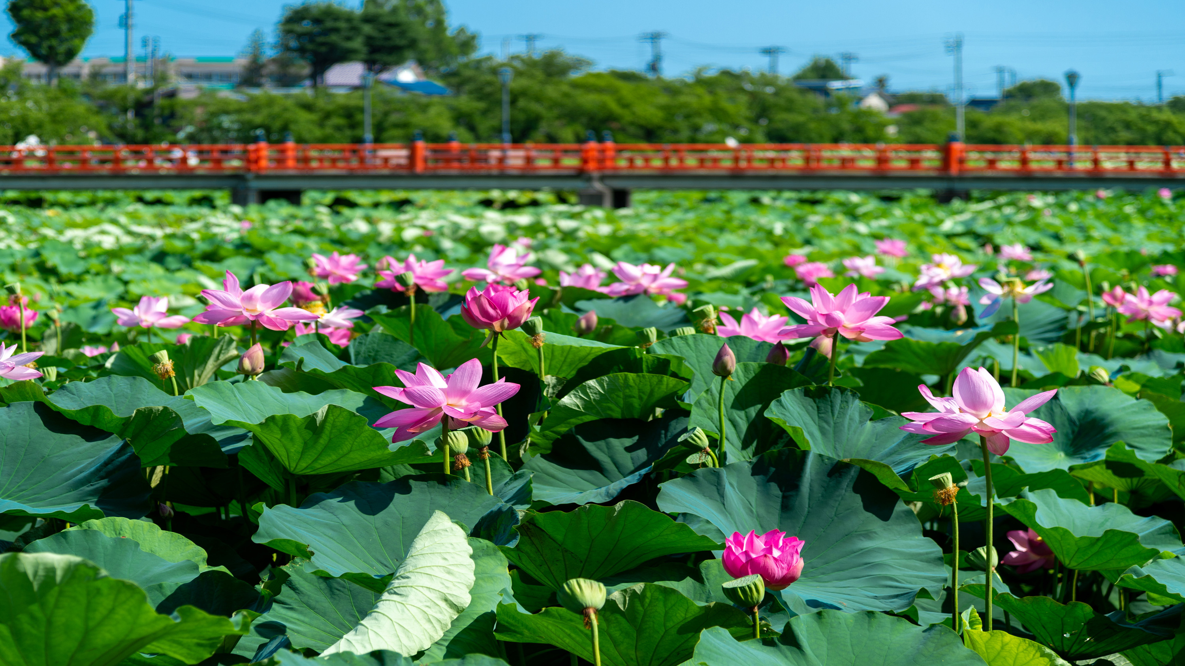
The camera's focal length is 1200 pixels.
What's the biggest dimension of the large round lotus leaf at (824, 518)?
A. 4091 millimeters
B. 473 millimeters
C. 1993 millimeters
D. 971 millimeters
B
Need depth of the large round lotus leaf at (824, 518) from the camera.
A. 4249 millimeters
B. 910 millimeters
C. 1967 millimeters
C
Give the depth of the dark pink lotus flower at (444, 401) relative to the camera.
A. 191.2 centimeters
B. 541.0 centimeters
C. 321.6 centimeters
A
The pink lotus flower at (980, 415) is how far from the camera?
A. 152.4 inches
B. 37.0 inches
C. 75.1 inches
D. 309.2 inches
C
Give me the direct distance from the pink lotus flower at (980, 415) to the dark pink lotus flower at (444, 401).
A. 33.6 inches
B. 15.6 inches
A
